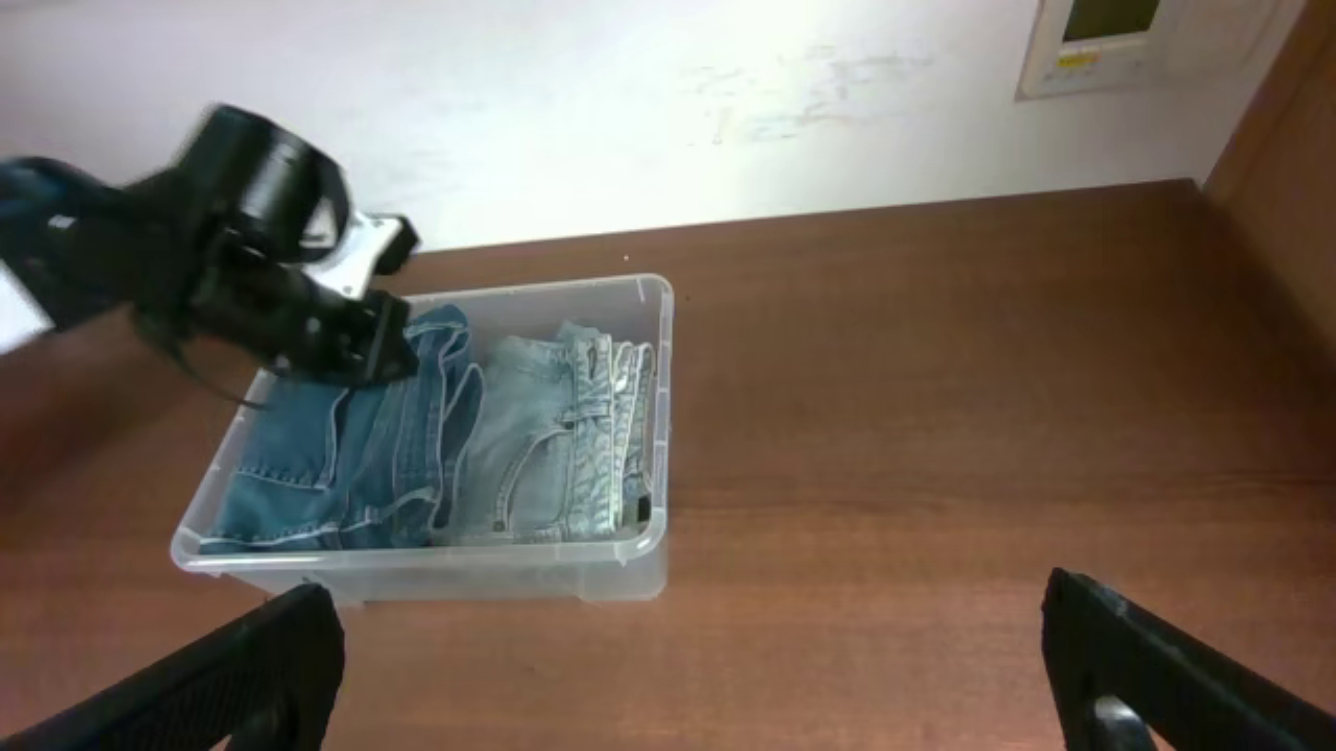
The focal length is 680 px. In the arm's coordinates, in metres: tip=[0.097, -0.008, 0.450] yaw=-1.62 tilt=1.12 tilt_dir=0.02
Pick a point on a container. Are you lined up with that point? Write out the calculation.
Container: at (614, 570)
Going straight down, the gripper lands: below the picture
Error right in the picture: about -0.089 m
Error up in the picture: about 0.171 m
Picture right, in the arm's axes = (cos(yaw), sin(yaw)) = (cos(-1.62), sin(-1.62)) = (-0.049, -0.999)
Picture up, in the arm's axes = (-sin(yaw), cos(yaw)) = (0.999, -0.049)
Move = error right * picture right + error up * picture up = -0.089 * (-0.049, -0.999) + 0.171 * (0.999, -0.049) = (0.175, 0.081) m
New position = tip + move = (0.097, -0.008) + (0.175, 0.081) = (0.272, 0.073) m
Distance to move = sqrt(0.175^2 + 0.081^2) = 0.193 m
Lined up (within 0.02 m)? 0.193 >= 0.02, so no
